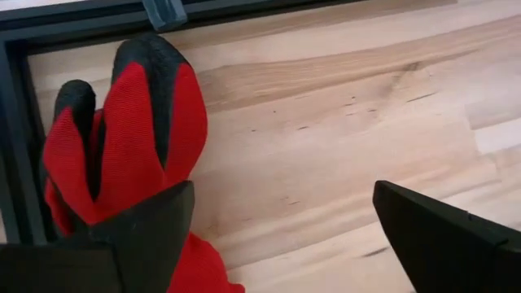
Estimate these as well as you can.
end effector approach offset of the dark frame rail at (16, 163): 47 millimeters
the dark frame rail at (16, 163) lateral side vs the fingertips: left
